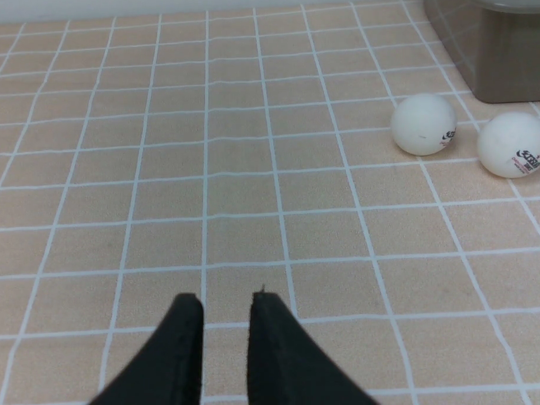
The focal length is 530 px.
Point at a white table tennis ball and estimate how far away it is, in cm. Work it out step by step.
Pixel: (422, 121)
Edges: (423, 93), (423, 155)
Apparent size = 155 - 93 = 62 px
True size ≈ 3.9 cm
Distance = focal length × true size / apparent size = 530 × 3.9 / 62 = 33.3 cm
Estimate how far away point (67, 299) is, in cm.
29.4
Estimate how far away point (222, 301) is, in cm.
28.5
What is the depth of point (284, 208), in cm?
33.4
